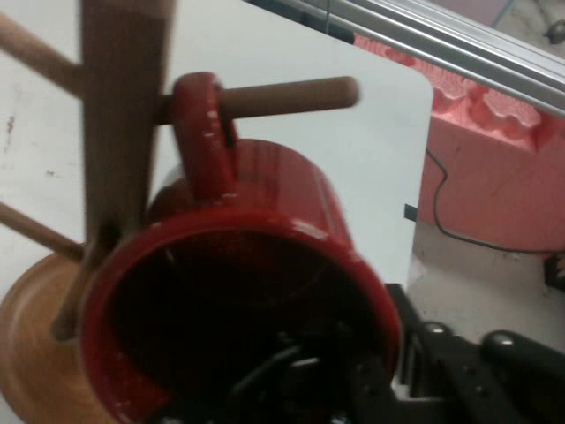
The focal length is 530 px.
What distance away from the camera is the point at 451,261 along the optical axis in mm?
1168

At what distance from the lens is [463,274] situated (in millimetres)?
1158

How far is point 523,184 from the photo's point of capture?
103.6 centimetres

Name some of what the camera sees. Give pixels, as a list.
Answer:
- red mug (265, 203)

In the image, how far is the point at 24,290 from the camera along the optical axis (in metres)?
0.378

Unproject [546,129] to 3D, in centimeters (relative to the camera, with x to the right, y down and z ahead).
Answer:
(46.5, -14.5, 95.1)

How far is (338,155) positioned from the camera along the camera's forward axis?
21.26 inches

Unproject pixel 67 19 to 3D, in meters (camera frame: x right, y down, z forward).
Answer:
(-0.217, -0.193, 0.543)

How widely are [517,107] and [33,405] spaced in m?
0.895

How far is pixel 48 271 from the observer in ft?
1.275

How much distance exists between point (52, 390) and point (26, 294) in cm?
7.0

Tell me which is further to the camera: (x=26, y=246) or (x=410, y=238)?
(x=410, y=238)

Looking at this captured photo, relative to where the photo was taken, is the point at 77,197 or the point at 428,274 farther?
the point at 428,274

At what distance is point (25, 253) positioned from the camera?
413 millimetres

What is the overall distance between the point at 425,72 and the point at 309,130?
1.610 feet

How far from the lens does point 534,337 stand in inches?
44.43

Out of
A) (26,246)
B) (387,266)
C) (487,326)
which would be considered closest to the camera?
(26,246)

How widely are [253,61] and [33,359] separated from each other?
0.364m
